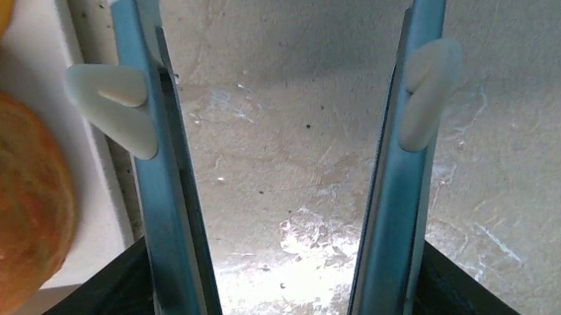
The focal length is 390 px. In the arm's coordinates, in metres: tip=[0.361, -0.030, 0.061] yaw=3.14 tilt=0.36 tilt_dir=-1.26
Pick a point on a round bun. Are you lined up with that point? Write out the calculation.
Round bun: pixel (15, 190)
Going straight down, the gripper lands at: (296, 184)
Gap right in the image ≈ -0.089 m
Gap up in the image ≈ 0.006 m
Image right, in the arm's axes = (cos(yaw), sin(yaw)) = (cos(3.14), sin(3.14)) = (-1.000, 0.002)
Image up, in the arm's axes = (-sin(yaw), cos(yaw)) = (-0.002, -1.000)
Move = gap right · image right + gap up · image up = -0.089 · (-1.000, 0.002) + 0.006 · (-0.002, -1.000) = (0.089, -0.006) m
New position = tip + move = (0.361, -0.030) + (0.089, -0.006) = (0.450, -0.036) m
Distance to move = √(0.089² + (-0.006)²) = 0.089 m
Lined up (within 0.02 m)? 0.089 ≥ 0.02, so no
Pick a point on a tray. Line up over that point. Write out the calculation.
Tray: pixel (38, 48)
Going straight down, the gripper lands at: (296, 184)
Gap right in the image ≈ -0.098 m
Gap up in the image ≈ 0.052 m
Image right, in the arm's axes = (cos(yaw), sin(yaw)) = (cos(3.14), sin(3.14)) = (-1.000, 0.002)
Image up, in the arm's axes = (-sin(yaw), cos(yaw)) = (-0.002, -1.000)
Move = gap right · image right + gap up · image up = -0.098 · (-1.000, 0.002) + 0.052 · (-0.002, -1.000) = (0.098, -0.052) m
New position = tip + move = (0.361, -0.030) + (0.098, -0.052) = (0.459, -0.082) m
Distance to move = √(0.098² + (-0.052)²) = 0.111 m
Already lined up (within 0.02 m)? 0.111 ≥ 0.02, so no
